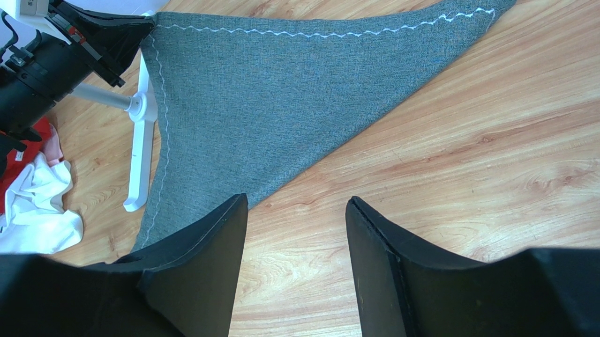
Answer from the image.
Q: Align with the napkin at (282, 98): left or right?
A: left
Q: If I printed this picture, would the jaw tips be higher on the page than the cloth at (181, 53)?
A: no
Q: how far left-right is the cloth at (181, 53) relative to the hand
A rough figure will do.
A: left 17 cm
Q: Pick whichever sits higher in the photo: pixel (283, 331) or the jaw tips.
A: the jaw tips
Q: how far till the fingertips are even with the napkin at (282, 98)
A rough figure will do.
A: around 26 cm
